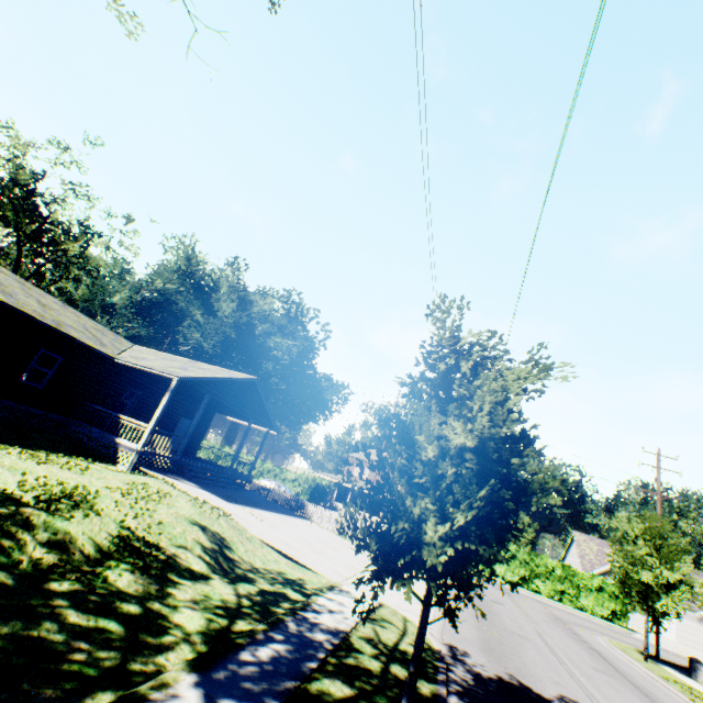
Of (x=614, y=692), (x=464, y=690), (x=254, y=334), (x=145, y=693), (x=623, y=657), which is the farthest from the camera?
(x=254, y=334)

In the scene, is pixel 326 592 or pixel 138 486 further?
pixel 138 486

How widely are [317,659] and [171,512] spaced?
613cm

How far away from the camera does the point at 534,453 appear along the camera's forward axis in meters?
5.46

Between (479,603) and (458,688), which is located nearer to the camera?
(458,688)

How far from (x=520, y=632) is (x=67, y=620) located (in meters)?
16.5

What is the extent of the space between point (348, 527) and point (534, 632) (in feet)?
51.9

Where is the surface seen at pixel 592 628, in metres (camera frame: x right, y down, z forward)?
(15.92, 18.31, 23.20)

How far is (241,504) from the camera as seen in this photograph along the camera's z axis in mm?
17484

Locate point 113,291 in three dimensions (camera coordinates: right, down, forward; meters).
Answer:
(-47.91, -12.06, 70.81)

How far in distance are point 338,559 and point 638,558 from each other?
16.0 m

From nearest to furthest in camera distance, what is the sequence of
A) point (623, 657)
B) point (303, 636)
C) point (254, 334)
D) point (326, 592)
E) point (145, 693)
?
point (145, 693)
point (303, 636)
point (326, 592)
point (623, 657)
point (254, 334)

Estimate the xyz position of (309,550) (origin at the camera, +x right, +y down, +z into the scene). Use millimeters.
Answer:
(-1745, 8229, 14508)

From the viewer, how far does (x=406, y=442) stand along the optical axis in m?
6.10

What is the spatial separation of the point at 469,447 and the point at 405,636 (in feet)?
21.9

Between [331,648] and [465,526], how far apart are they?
4202 mm

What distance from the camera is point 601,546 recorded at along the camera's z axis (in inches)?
1741

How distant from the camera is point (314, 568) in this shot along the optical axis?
487 inches

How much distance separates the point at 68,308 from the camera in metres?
20.5

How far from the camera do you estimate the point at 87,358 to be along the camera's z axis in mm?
17672

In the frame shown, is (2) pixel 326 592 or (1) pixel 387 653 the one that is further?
(2) pixel 326 592

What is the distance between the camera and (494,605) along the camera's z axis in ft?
60.8

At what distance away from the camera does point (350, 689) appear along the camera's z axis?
18.2 ft
